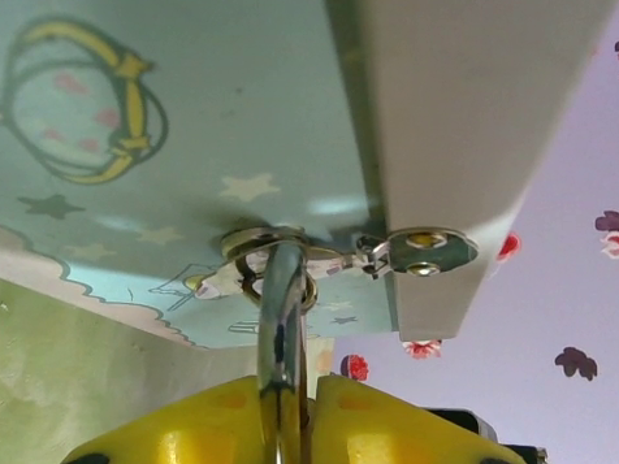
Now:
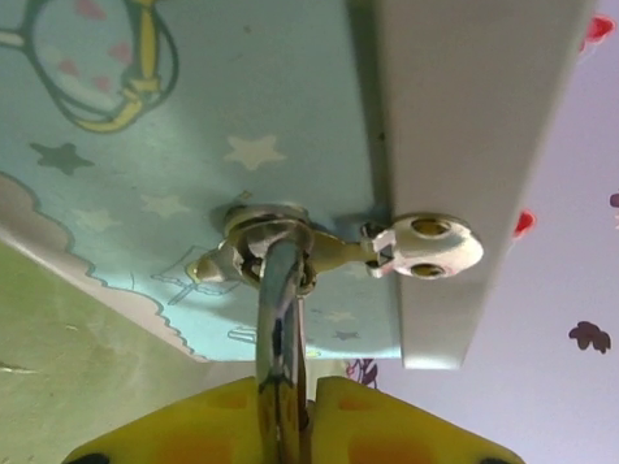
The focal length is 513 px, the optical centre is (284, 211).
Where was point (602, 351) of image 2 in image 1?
[589, 378]
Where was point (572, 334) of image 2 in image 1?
[558, 361]
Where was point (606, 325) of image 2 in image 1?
[592, 352]
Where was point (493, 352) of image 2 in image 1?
[477, 379]
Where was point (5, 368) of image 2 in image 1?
out of view
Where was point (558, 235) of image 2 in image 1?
[543, 259]
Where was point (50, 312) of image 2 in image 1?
out of view
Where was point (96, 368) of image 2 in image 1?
[11, 424]
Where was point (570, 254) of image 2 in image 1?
[555, 277]
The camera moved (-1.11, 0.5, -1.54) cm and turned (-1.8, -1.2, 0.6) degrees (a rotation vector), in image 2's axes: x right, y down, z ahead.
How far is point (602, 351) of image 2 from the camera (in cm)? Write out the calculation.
In image 1: (589, 378)
Lens distortion: small
With the camera's turn undone = (589, 378) rotated by (1.8, 1.2, -0.6) degrees = (602, 359)
Disparity in y = 359 - 351 = 8 px, too small to triangulate
Estimated depth: about 57.0 cm
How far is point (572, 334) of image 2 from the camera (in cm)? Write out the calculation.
In image 1: (558, 361)
Lens distortion: small
With the camera's turn undone = (558, 361) rotated by (1.8, 1.2, -0.6) degrees = (571, 342)
Disparity in y = 342 - 334 = 8 px, too small to triangulate
Estimated depth: about 58.2 cm
